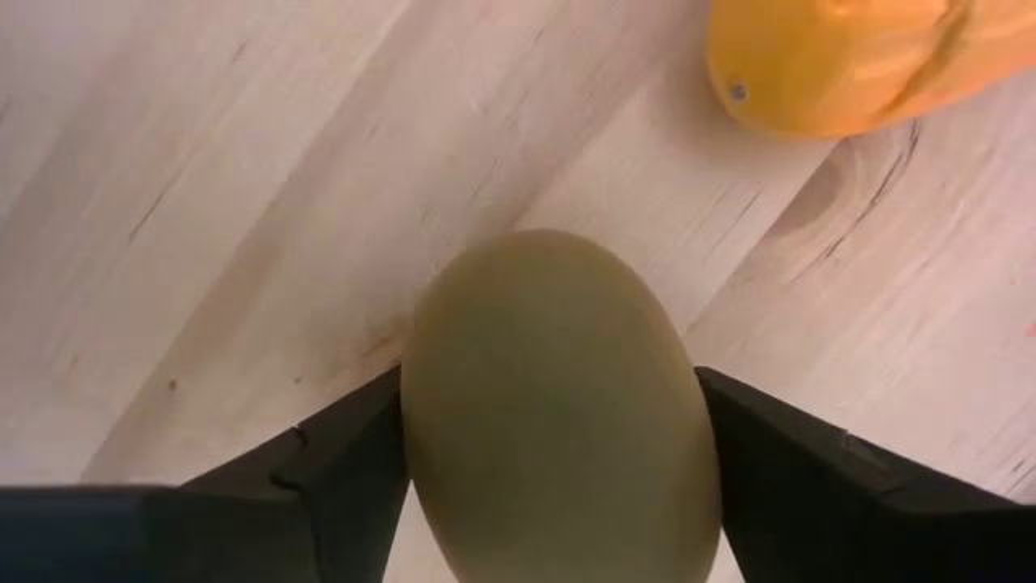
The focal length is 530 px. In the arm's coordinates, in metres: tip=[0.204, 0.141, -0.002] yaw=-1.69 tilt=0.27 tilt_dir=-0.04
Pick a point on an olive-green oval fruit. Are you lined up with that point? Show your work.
Olive-green oval fruit: at (562, 451)
Going straight down, the gripper lands at: (563, 383)
Error right in the image ≈ -0.003 m
Error up in the image ≈ -0.003 m
Image right, in the arm's axes = (cos(yaw), sin(yaw)) = (cos(-1.69), sin(-1.69)) = (-0.119, -0.993)
Image up, in the arm's axes = (-sin(yaw), cos(yaw)) = (0.993, -0.119)
Move = error right × image right + error up × image up = -0.003 × (-0.119, -0.993) + (-0.003) × (0.993, -0.119) = (-0.003, 0.003) m
Goal = tip + move = (0.204, 0.141) + (-0.003, 0.003) = (0.201, 0.144) m
Length of the move = √((-0.003)² + 0.003²) = 0.004 m
Lined up (within 0.02 m)? 0.004 < 0.02, so yes
